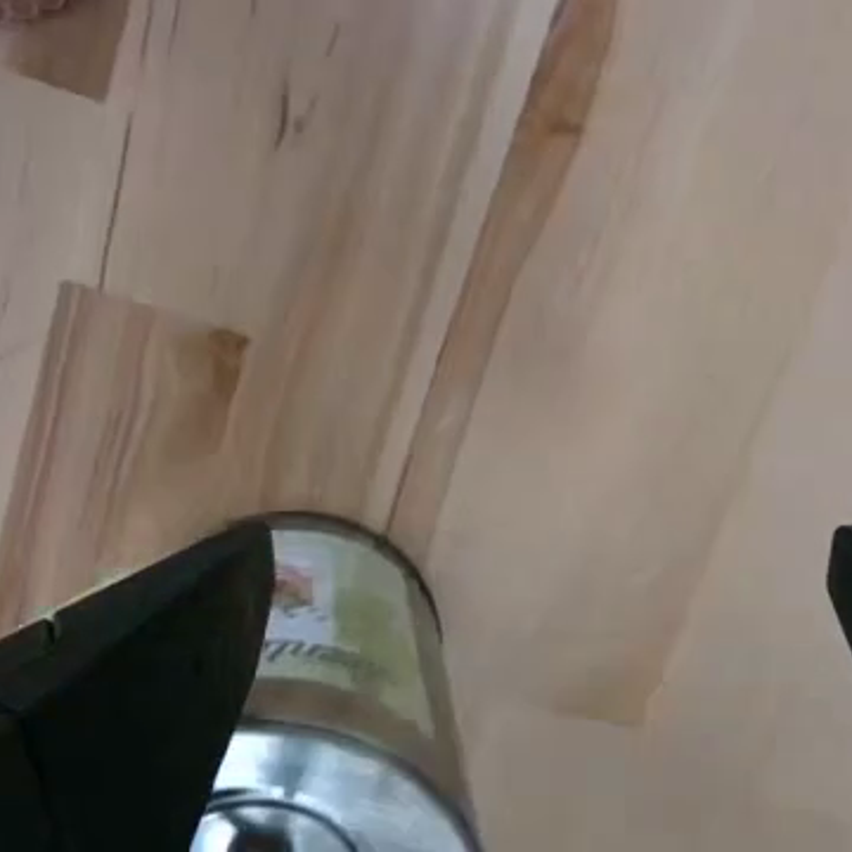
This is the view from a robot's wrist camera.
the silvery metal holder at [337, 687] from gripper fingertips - 4.7 centimeters.
